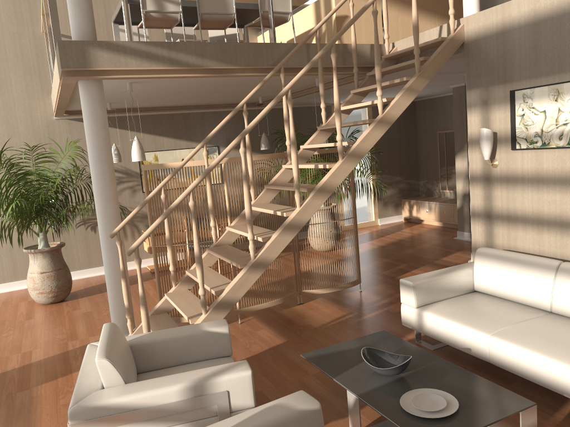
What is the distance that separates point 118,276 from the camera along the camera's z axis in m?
4.44

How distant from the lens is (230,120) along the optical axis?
828cm

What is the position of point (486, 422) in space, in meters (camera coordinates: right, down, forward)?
(0.97, 1.01, 2.38)

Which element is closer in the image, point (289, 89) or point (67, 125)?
point (289, 89)

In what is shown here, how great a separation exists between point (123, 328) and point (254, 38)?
5.62m

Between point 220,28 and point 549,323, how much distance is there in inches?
182

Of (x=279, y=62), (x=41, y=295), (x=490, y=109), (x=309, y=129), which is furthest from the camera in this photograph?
(x=309, y=129)

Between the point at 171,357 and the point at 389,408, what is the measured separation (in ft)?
4.51

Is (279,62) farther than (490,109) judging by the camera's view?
Yes

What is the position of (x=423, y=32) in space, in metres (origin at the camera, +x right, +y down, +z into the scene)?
(1.37, -1.79, 4.86)

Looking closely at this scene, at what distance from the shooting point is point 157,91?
231 inches

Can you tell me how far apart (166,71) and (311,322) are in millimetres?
2691

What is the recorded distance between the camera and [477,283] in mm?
4016

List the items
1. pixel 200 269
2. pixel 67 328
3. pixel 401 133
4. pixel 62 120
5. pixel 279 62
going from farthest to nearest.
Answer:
pixel 401 133 > pixel 62 120 > pixel 67 328 > pixel 279 62 > pixel 200 269

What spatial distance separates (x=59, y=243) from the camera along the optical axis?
20.9 feet

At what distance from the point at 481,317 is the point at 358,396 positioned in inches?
48.8

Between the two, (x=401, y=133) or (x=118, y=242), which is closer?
(x=118, y=242)

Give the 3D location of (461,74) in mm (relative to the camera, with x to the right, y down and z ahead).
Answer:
(2216, -1747, 6209)

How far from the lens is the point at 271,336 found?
451cm

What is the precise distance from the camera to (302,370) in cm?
376

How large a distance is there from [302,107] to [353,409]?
6761 mm

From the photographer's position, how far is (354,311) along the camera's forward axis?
4.98 metres

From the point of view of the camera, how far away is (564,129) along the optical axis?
3684 millimetres
